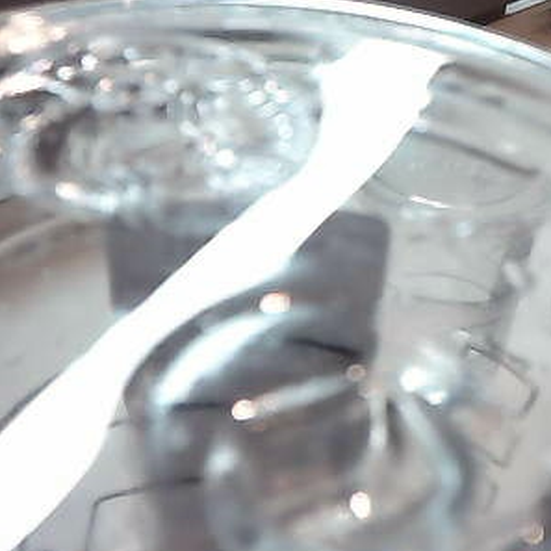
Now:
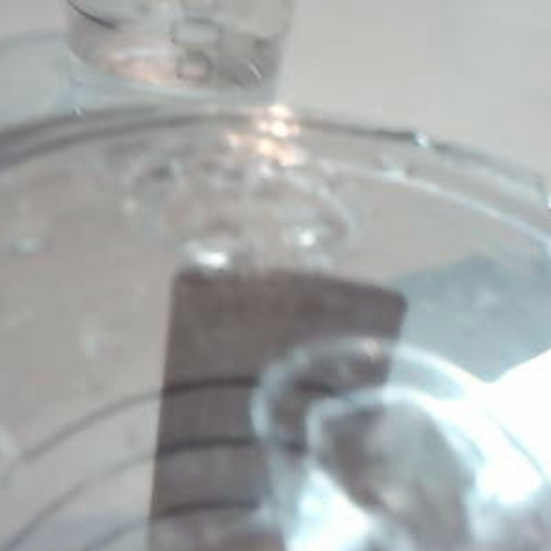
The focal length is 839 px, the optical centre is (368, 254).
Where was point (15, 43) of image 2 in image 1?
out of view
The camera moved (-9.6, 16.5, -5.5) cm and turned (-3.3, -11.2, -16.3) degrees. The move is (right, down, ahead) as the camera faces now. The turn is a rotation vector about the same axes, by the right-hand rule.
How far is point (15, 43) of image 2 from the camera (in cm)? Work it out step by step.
Match in image 1: out of view, so can't triangulate
Estimated depth ≈ 34.4 cm
